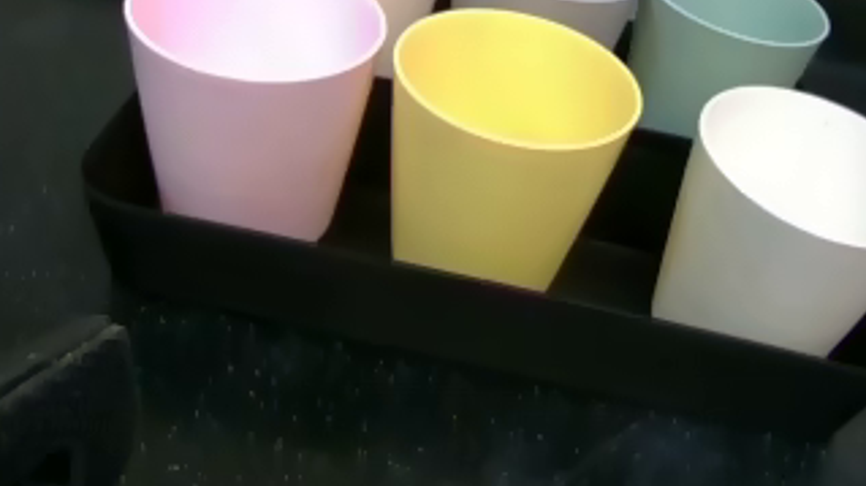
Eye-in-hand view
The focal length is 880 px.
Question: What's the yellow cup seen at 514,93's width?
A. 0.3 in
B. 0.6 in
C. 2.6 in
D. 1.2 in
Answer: C

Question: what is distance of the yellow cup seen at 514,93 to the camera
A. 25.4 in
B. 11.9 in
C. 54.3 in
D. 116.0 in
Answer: B

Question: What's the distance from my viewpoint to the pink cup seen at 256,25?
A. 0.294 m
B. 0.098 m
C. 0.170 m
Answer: A

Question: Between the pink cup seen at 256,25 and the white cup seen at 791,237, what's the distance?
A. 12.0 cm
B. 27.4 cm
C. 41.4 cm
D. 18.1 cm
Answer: D

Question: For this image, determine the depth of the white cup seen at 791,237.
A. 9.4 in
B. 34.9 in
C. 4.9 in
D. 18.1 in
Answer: A

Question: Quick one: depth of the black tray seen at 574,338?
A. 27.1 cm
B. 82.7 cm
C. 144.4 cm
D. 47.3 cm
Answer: A

